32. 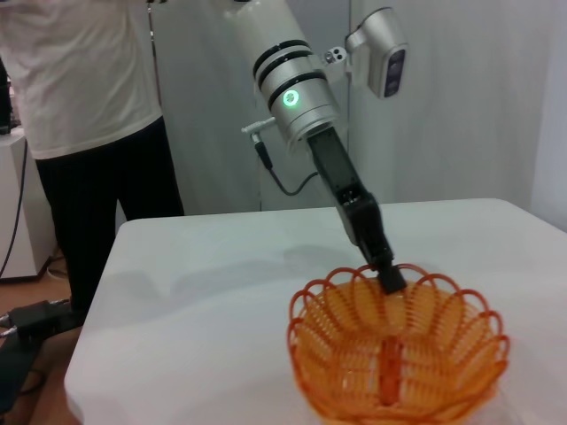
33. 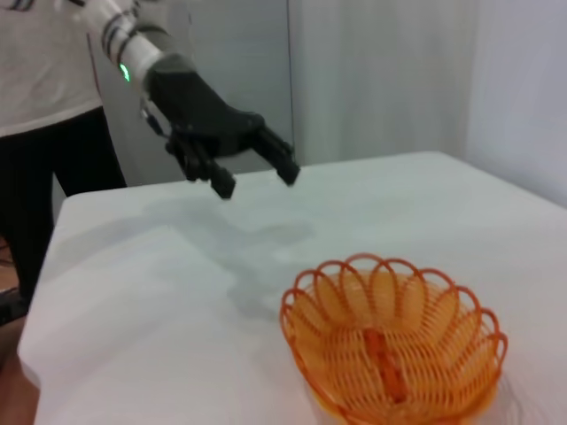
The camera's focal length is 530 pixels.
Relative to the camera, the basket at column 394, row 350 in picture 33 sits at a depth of forty centimetres.
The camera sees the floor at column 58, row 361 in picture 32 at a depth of one hundred sixty-two centimetres.
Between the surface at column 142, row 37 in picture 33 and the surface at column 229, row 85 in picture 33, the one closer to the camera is the surface at column 142, row 37 in picture 33.
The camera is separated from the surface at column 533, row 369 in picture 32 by forty-five centimetres.
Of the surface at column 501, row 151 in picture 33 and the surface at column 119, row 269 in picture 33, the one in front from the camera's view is the surface at column 119, row 269 in picture 33.
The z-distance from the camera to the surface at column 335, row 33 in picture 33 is one hundred sixty-one centimetres.
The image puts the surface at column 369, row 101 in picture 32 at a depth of one hundred eighty-four centimetres.
